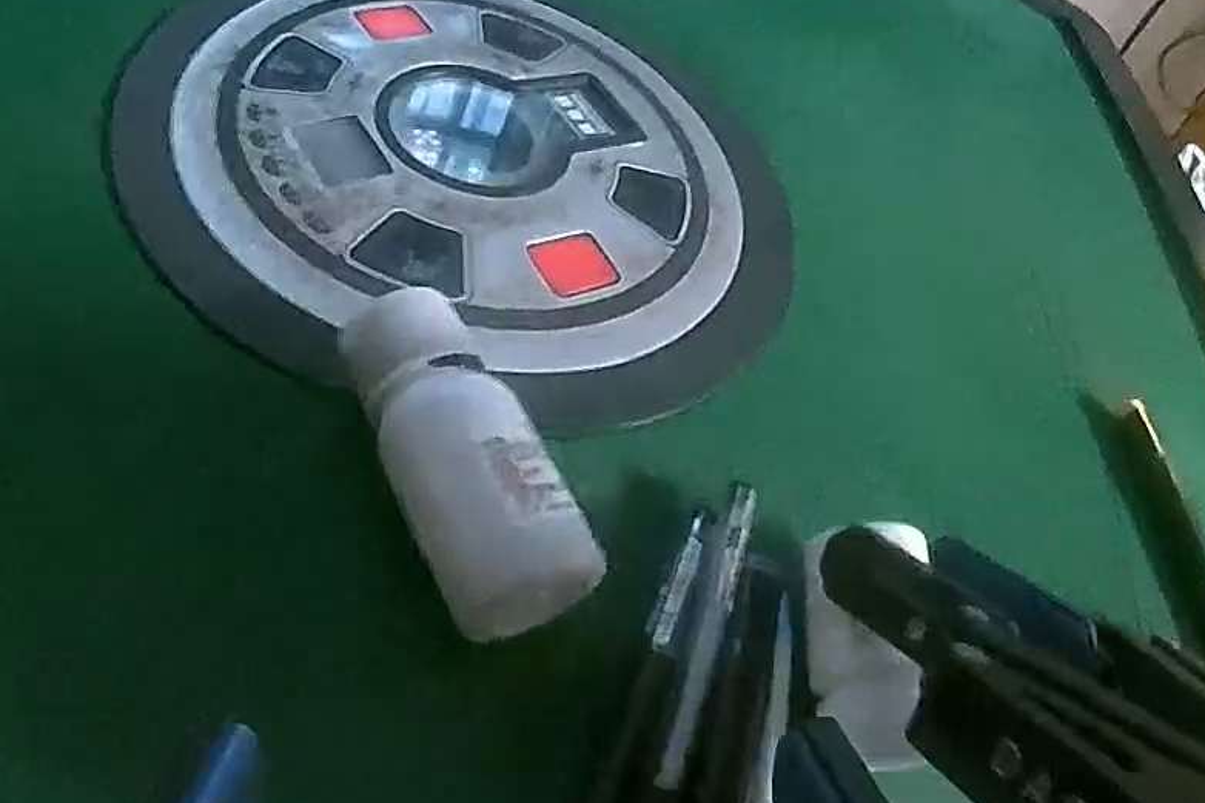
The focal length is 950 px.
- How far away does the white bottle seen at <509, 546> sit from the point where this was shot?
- Roughly 188 millimetres from the viewpoint.
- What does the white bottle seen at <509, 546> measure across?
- Probably around 33 millimetres.
